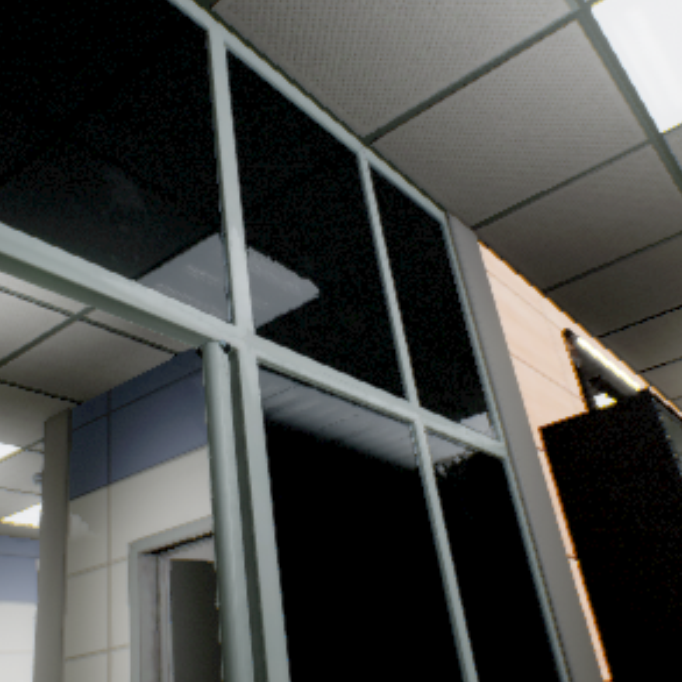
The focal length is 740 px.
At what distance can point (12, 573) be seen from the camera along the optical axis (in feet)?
26.6

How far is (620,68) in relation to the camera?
123 inches

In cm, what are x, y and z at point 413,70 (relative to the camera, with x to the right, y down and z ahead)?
(28, -107, 293)

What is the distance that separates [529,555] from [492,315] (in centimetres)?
119

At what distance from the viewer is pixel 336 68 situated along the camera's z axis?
112 inches

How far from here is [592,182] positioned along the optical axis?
12.5 feet

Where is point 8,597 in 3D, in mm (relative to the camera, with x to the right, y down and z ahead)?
(-3627, 2763, 7955)

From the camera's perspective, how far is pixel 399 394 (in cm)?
271

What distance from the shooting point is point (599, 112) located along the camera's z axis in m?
3.34

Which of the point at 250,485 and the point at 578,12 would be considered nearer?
the point at 250,485

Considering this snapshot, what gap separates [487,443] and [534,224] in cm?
146

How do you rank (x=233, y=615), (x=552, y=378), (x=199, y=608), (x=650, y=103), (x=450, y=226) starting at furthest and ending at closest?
(x=199, y=608), (x=552, y=378), (x=450, y=226), (x=650, y=103), (x=233, y=615)

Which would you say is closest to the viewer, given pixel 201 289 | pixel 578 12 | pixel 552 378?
pixel 201 289

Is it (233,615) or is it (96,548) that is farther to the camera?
(96,548)

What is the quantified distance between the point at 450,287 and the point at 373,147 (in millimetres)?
767

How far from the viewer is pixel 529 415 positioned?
3744mm

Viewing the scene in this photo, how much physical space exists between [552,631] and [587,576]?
1.67 ft

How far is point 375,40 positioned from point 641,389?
4.09 meters

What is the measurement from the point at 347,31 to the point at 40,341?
9.11 feet

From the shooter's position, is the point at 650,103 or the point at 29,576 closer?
the point at 650,103

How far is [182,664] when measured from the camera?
4.44m

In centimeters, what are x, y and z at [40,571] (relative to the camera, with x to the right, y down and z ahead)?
(-204, 155, 497)

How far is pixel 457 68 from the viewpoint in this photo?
2959 millimetres
